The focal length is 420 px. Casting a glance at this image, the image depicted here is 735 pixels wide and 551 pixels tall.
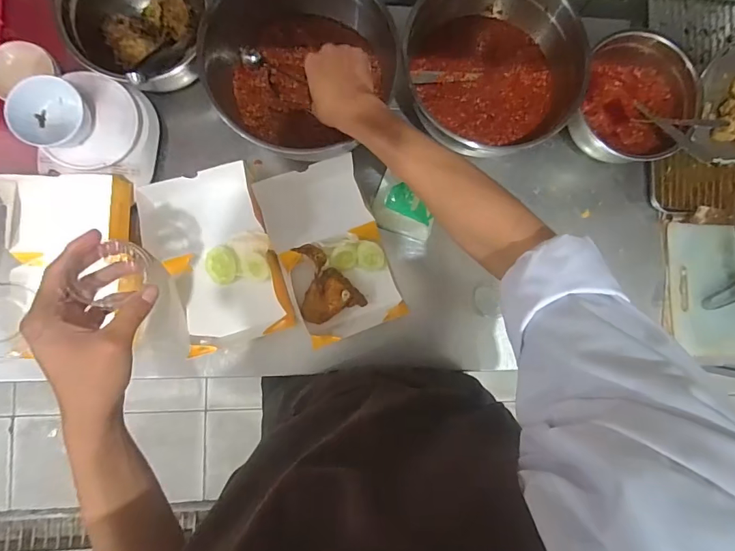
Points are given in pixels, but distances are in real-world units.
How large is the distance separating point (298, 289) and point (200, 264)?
0.484 ft

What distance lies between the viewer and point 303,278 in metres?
0.656

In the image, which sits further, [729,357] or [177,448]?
[177,448]

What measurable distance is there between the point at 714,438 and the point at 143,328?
0.683m

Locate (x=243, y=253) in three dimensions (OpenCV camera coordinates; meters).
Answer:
(-0.179, -0.033, 0.633)

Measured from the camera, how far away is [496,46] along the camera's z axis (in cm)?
63.8

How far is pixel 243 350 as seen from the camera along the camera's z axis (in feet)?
2.211

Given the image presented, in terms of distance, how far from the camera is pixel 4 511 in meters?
1.460

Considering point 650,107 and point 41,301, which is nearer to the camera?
point 41,301

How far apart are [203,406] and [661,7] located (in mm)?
1615

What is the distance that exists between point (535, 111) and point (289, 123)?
371mm

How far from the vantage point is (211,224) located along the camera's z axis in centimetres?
64.9

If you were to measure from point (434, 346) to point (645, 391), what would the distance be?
58.5 cm

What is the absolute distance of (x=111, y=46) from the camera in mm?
649

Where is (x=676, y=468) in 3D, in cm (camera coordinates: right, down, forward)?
(12.6, 7.8, 16.1)

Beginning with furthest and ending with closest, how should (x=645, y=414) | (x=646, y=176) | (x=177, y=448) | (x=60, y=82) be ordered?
(x=177, y=448) > (x=646, y=176) > (x=60, y=82) > (x=645, y=414)

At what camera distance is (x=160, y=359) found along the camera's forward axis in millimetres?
650

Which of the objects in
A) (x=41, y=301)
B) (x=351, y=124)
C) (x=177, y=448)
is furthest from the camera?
(x=177, y=448)

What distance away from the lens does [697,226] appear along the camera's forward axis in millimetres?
646

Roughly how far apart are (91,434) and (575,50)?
2.360 feet

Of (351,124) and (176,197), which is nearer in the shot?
(351,124)

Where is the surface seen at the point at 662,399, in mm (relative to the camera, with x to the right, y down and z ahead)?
(147, 62, 197)

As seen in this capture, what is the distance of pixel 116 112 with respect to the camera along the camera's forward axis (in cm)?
62.9
